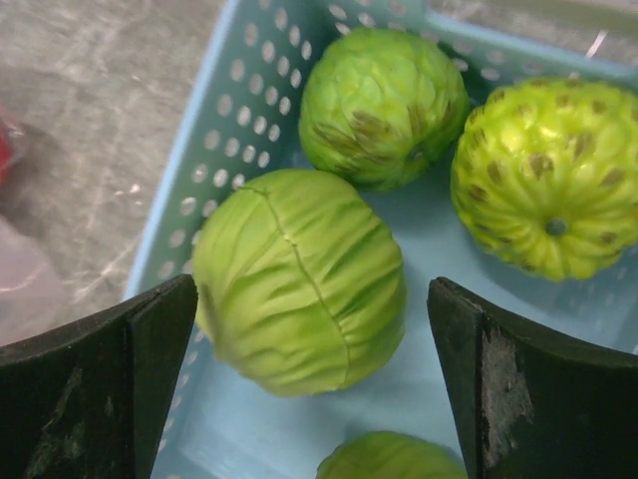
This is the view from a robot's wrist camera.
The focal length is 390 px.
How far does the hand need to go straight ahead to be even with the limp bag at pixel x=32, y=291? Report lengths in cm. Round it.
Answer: 7 cm
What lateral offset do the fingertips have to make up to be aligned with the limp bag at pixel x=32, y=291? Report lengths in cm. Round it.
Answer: left: 21 cm
